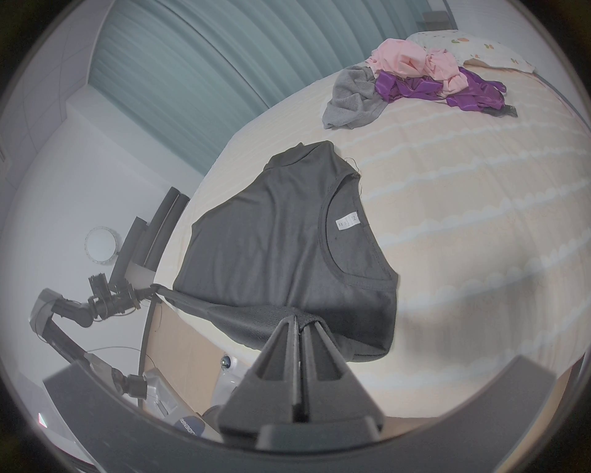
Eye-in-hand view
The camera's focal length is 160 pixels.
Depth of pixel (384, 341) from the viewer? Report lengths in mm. 128 millimetres
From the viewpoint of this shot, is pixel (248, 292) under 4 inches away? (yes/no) no
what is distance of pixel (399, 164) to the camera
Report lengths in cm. 20.9 centimetres
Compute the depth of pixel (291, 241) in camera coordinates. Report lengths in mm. 259 millimetres
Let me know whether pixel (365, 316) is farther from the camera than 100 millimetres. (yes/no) yes
